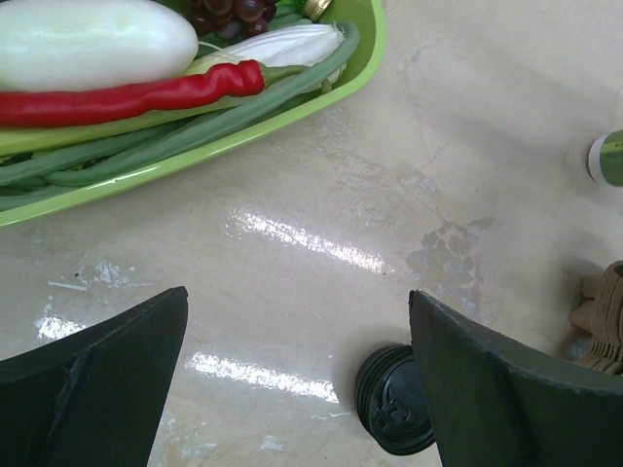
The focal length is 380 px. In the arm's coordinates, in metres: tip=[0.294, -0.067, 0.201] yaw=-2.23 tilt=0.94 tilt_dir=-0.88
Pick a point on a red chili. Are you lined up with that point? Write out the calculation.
Red chili: at (54, 109)
Spot straight below the gripper: (243, 278)
Gap right in the image: about -0.123 m
Gap up in the image: about 0.106 m
Image right, in the arm's axes = (cos(yaw), sin(yaw)) = (cos(-2.23), sin(-2.23)) = (-0.612, -0.790)
Image up, in the arm's axes = (-sin(yaw), cos(yaw)) = (0.790, -0.612)
Move = gap right * image right + gap up * image up = -0.123 * (-0.612, -0.790) + 0.106 * (0.790, -0.612) = (0.159, 0.032) m
New position = tip + move = (0.294, -0.067) + (0.159, 0.032) = (0.453, -0.035) m
Length of the move = sqrt(0.159^2 + 0.032^2) = 0.162 m
Lined up (within 0.02 m)? 0.162 >= 0.02, so no
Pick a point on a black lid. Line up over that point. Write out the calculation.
Black lid: at (392, 411)
Spot straight below the gripper: (243, 278)
Gap right in the image: about 0.130 m
Gap up in the image: about -0.118 m
Image right, in the arm's axes = (cos(yaw), sin(yaw)) = (cos(-2.23), sin(-2.23)) = (-0.612, -0.790)
Image up, in the arm's axes = (-sin(yaw), cos(yaw)) = (0.790, -0.612)
Move = gap right * image right + gap up * image up = 0.130 * (-0.612, -0.790) + (-0.118) * (0.790, -0.612) = (-0.173, -0.030) m
New position = tip + move = (0.294, -0.067) + (-0.173, -0.030) = (0.121, -0.097) m
Length of the move = sqrt((-0.173)^2 + (-0.030)^2) = 0.176 m
Already lined up (within 0.02 m)? 0.176 >= 0.02, so no
